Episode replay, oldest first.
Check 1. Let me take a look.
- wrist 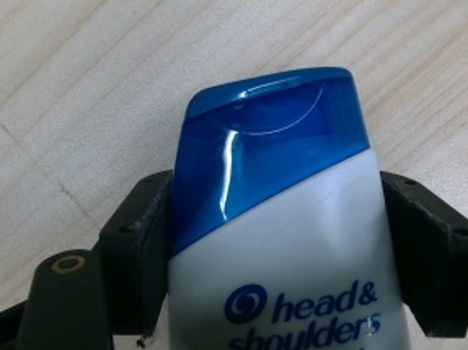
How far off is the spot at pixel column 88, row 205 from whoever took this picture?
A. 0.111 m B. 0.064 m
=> A.
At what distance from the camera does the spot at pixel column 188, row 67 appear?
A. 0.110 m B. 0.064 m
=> A.
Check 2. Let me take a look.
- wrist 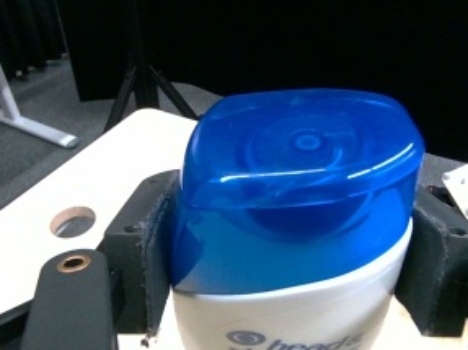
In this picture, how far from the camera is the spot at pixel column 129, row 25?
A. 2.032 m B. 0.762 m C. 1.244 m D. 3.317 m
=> C.
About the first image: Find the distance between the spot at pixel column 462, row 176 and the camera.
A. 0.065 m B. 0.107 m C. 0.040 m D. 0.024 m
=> B.
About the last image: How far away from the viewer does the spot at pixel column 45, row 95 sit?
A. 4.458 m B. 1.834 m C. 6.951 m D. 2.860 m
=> B.
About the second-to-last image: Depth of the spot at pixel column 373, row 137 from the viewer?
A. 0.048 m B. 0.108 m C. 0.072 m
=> B.
